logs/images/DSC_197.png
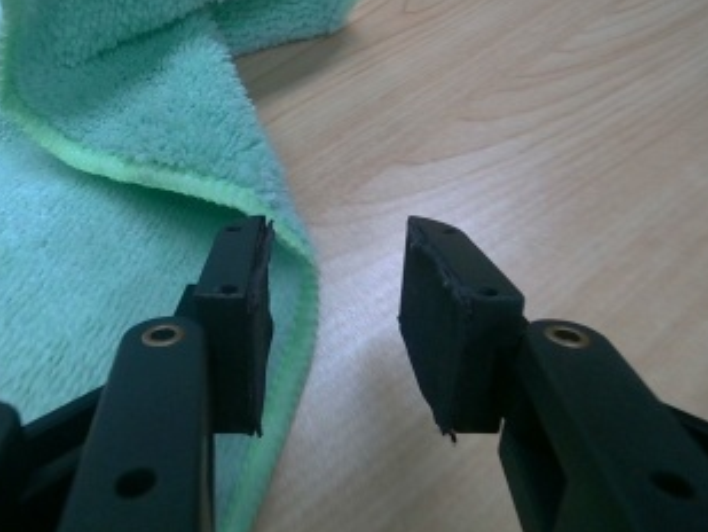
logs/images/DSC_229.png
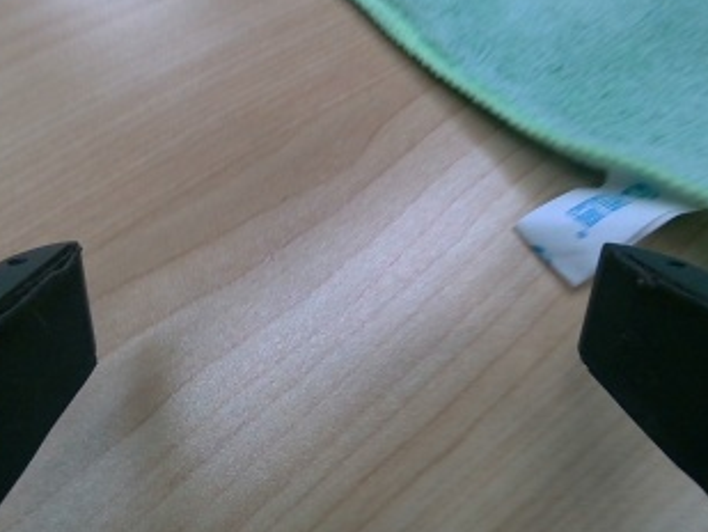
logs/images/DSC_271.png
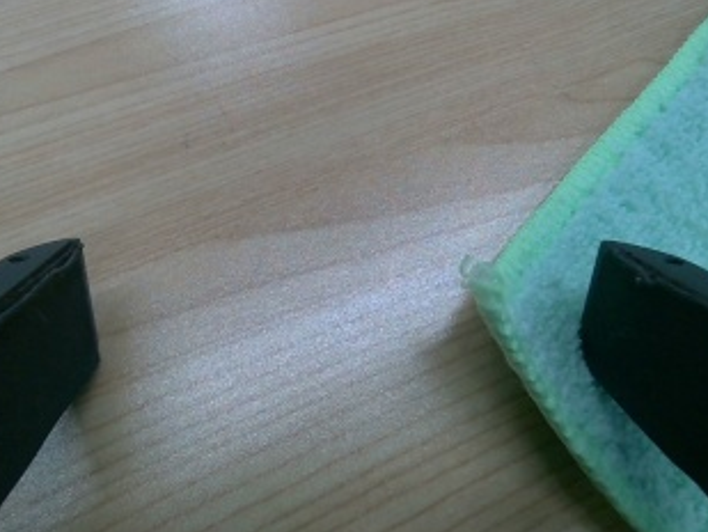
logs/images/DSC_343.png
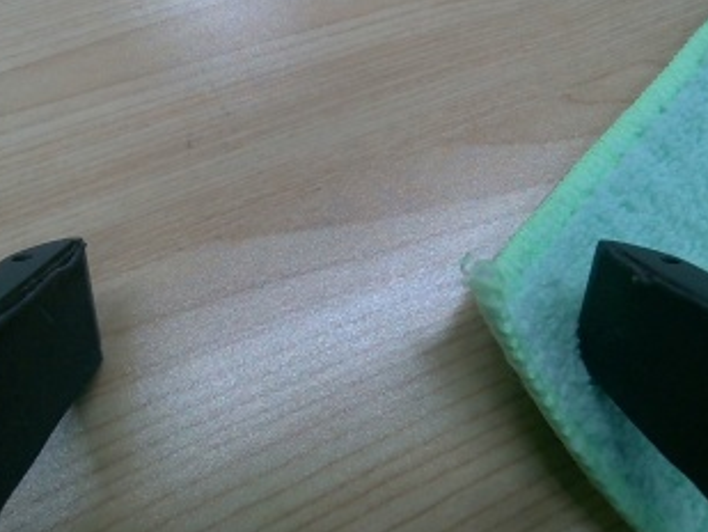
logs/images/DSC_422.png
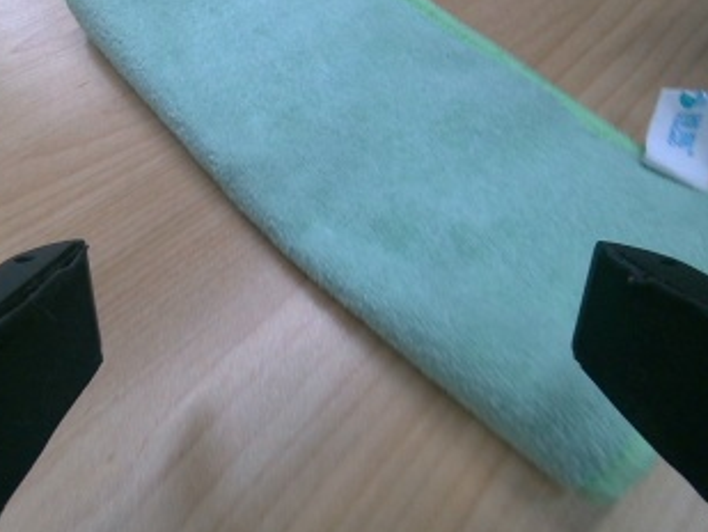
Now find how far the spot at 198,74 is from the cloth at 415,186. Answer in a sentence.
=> The spot at 198,74 lies at a distance from the cloth at 415,186 of about 9.1 cm.
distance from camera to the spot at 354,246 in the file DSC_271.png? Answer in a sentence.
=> Measured from the camera, the spot at 354,246 in the file DSC_271.png is 10.6 cm away.
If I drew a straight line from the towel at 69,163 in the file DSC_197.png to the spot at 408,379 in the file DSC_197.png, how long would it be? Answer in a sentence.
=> The towel at 69,163 in the file DSC_197.png and the spot at 408,379 in the file DSC_197.png are 10.7 cm apart.
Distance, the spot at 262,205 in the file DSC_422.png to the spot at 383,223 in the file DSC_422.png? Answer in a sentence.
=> distance from the spot at 262,205 in the file DSC_422.png to the spot at 383,223 in the file DSC_422.png is roughly 4.0 cm
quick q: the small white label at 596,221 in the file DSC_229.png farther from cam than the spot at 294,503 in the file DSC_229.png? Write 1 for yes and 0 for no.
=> 1
